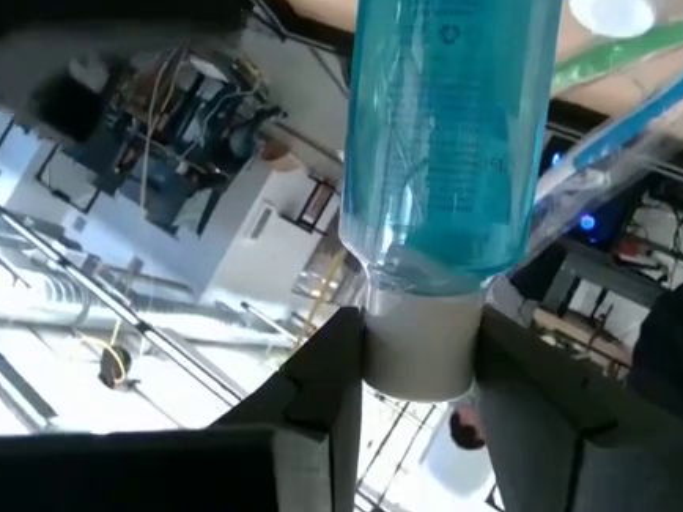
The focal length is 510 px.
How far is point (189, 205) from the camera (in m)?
4.424
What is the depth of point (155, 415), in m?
4.147
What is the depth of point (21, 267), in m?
4.397
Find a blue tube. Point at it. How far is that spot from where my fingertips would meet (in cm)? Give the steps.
Where the fingertips would meet: at (418, 326), depth: about 11.0 cm
Blue tube: at (458, 106), depth: about 8.1 cm
Forward = object depth - fingertip depth = 8.1 - 11.0 = -2.9 cm
Right of the fingertips: about 0.4 cm
Down from the fingertips: about -4.0 cm
Straight-line distance = sqrt(forward^2 + right^2 + down^2) = sqrt((-2.9)^2 + 0.4^2 + (-4.0)^2) = 5.0 cm
